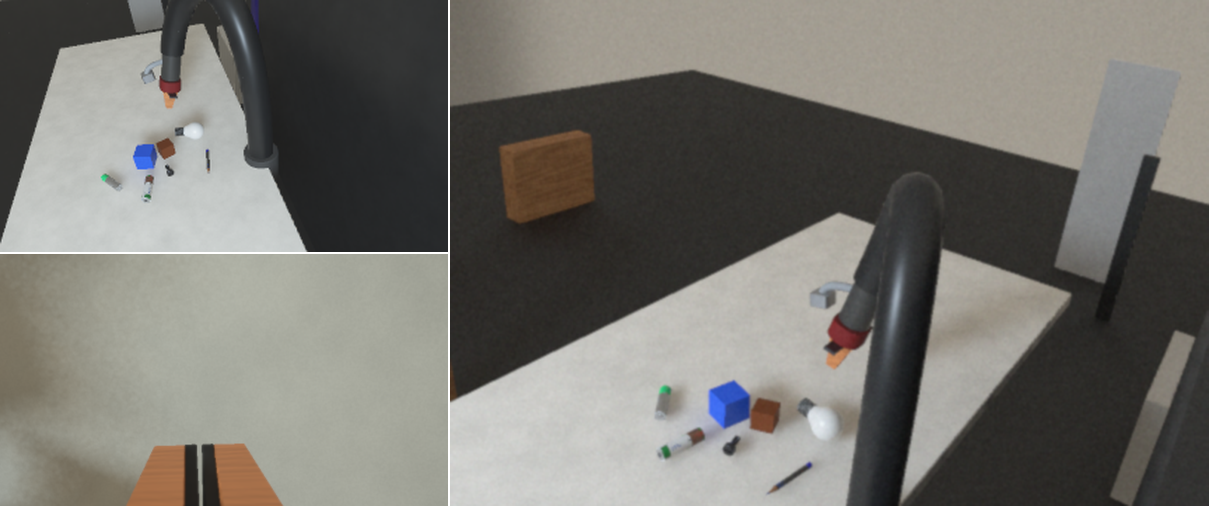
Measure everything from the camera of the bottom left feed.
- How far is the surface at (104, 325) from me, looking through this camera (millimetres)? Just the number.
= 148
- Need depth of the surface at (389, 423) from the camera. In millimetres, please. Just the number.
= 148
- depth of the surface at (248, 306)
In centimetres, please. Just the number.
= 14.6
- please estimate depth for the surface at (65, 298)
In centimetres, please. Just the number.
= 14.8
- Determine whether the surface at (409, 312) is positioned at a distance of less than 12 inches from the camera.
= yes
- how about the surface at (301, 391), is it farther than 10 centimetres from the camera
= yes
